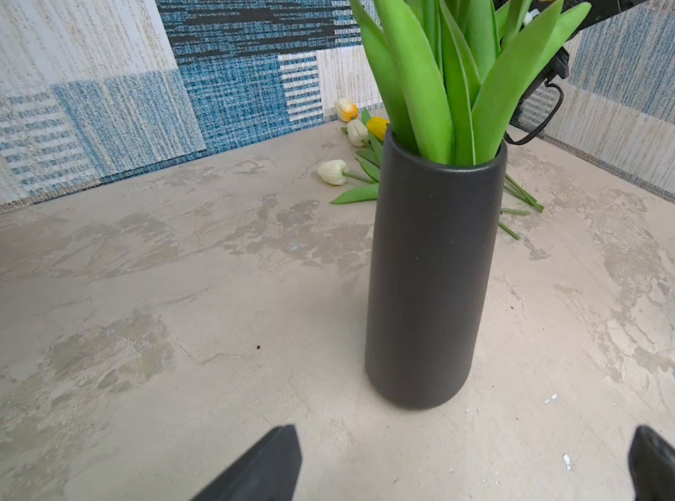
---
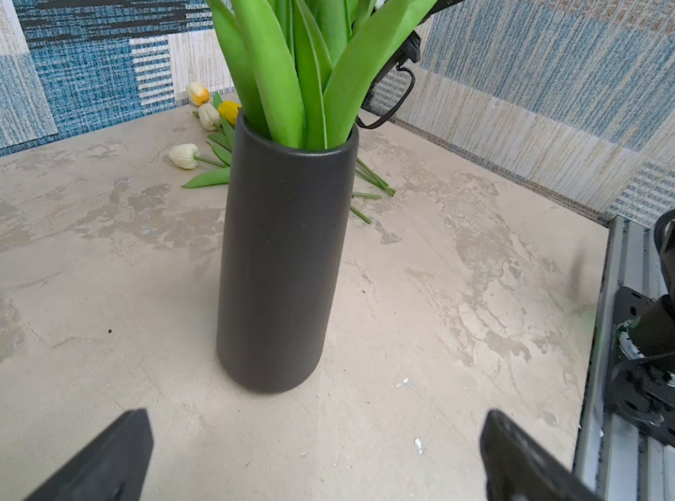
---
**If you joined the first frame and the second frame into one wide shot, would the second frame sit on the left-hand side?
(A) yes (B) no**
(B)

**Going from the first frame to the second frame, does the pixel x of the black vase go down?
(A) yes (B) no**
(A)

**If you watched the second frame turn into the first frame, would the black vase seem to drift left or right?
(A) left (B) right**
(B)

